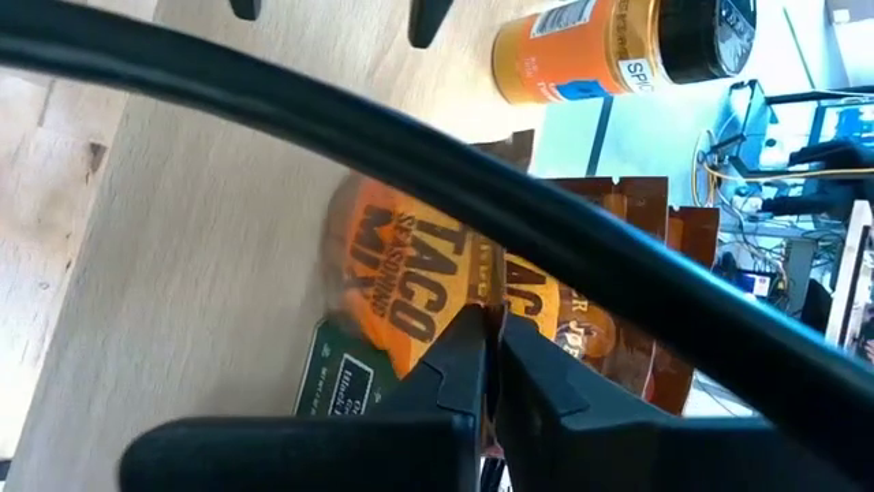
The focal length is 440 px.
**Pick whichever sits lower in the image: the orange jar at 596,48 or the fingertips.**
In the image, the fingertips appear lower than the orange jar at 596,48.

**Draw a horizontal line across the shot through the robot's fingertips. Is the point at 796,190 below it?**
No.

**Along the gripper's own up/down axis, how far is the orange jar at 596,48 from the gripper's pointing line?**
7.0 cm up in the tool frame.

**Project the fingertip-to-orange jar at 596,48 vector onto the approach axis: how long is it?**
I'd say 11.8 cm.

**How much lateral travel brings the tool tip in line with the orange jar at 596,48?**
Just about 5.6 cm right.

